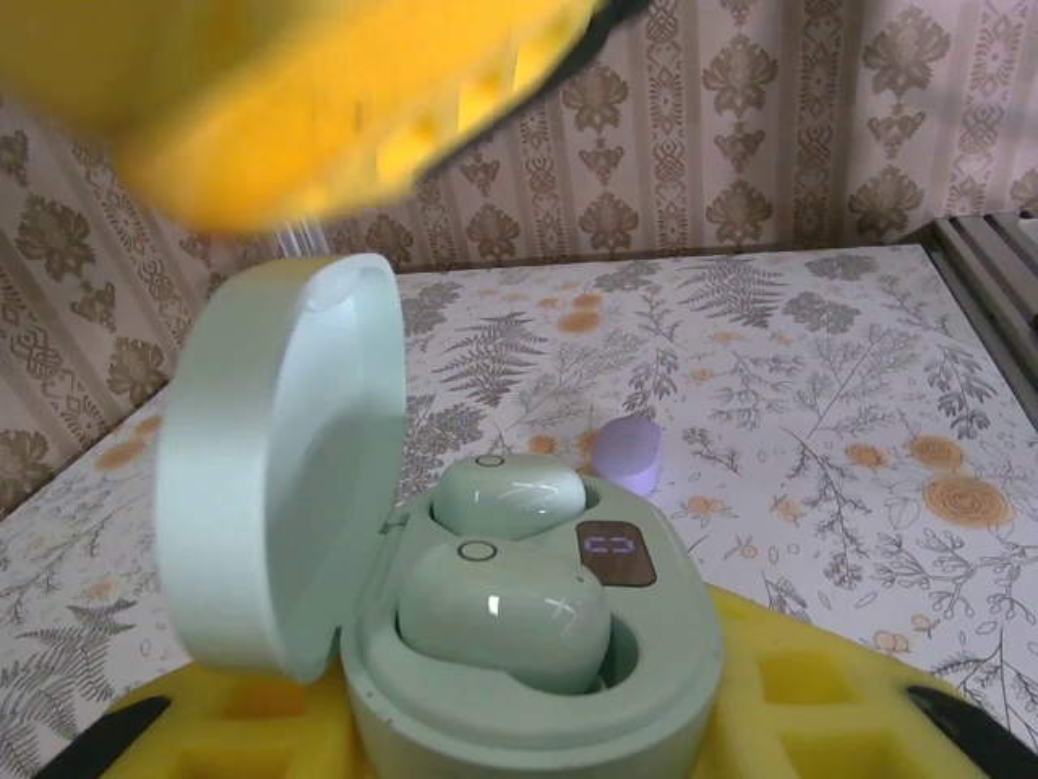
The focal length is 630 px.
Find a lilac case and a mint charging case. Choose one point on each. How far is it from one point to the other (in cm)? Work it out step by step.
Lilac case: at (626, 451), depth ≈ 38.1 cm
Mint charging case: at (527, 739), depth ≈ 4.9 cm
Difference across the image ≈ 6.2 cm
Depth difference = 38.1 − 4.9 = 33.2 cm
Straight-line distance = √(difference across the image² + depth difference²) = √(6.2² + 33.2²) = 33.8 cm
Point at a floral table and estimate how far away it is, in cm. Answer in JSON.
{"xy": [811, 374], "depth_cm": 45.4}
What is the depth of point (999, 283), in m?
0.51
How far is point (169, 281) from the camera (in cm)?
64.7
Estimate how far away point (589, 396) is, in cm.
48.0
